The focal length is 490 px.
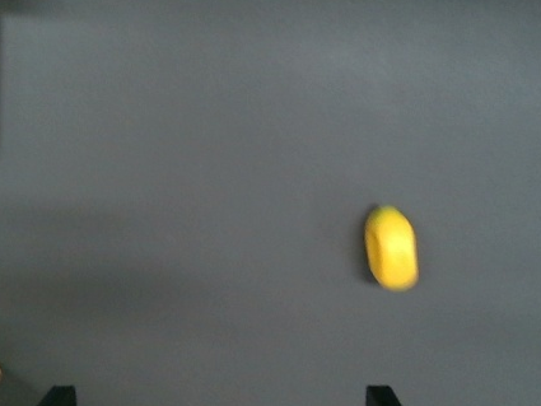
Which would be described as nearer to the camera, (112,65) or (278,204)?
(112,65)

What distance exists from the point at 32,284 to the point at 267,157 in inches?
11.47

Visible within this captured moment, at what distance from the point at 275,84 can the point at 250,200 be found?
12.1 centimetres

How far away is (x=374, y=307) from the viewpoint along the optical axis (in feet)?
1.845

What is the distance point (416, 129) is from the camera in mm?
524

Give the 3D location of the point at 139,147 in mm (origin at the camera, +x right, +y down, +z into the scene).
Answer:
(-134, -57, 499)

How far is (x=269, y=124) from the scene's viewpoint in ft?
1.666

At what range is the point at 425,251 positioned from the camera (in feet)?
1.818

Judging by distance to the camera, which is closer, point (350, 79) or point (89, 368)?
point (350, 79)

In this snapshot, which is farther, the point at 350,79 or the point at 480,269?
the point at 480,269

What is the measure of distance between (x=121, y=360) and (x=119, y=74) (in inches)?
12.44

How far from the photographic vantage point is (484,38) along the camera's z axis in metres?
0.512

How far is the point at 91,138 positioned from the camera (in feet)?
1.617

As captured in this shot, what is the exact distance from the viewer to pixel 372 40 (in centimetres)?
50.1

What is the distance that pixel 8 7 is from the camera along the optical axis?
461 mm

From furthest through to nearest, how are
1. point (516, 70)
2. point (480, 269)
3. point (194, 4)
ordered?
1. point (480, 269)
2. point (516, 70)
3. point (194, 4)

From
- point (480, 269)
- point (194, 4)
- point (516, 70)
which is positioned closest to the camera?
point (194, 4)

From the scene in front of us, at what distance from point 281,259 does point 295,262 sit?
0.053 ft

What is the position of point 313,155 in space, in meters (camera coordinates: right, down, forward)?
(0.045, -0.049, 0.519)

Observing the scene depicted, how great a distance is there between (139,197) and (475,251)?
37.6 centimetres

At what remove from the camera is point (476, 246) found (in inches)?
21.99

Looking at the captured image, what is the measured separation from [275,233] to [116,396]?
0.270 meters

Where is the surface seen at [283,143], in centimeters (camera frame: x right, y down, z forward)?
(1.3, -6.1, 51.3)
